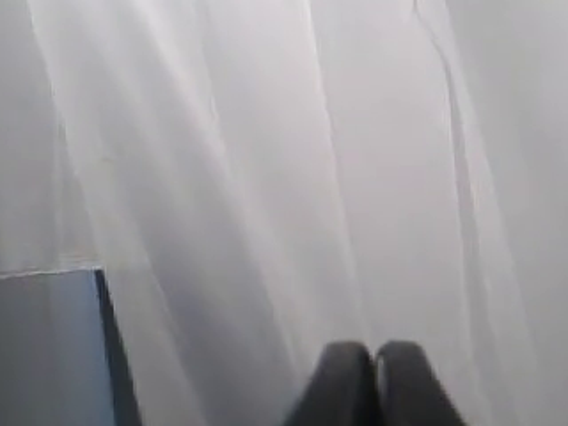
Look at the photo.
The camera sees the spot at (345, 224) at a depth of 837 mm.
Relative to the camera, the spot at (31, 70) sits at a depth of 856 mm.
Measured from the camera, the spot at (148, 375) is 904 mm away.
Between the spot at (387, 274) and the spot at (31, 70), the distance is 392 mm.
The spot at (148, 375) and the spot at (153, 279) are 98 mm apart.
The spot at (219, 190) is at a depth of 847 mm.
The estimated distance from the spot at (563, 300) to the spot at (345, 224) is 218 mm.
